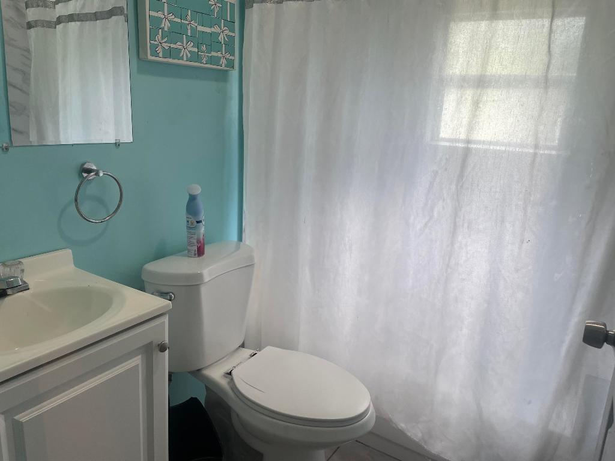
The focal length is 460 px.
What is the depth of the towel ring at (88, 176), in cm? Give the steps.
Edge pixels: (92, 163), (92, 223)
Physical span ≈ 16.5 cm
Span in the image = 223 - 163 = 60 px
Distance = focal length * physical span / span in the image = 460 * 16.5 / 60 = 126.5 cm
